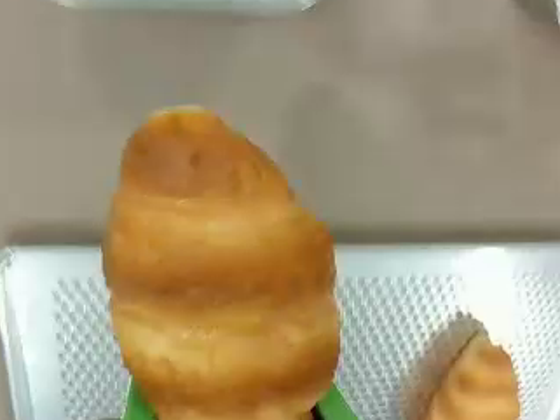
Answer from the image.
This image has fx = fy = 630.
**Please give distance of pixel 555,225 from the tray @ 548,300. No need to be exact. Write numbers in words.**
Fifty-seven millimetres.

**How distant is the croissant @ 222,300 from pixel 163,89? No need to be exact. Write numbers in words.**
Two hundred twelve millimetres.

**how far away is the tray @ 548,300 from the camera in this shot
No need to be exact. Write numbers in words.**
Four hundred six millimetres.

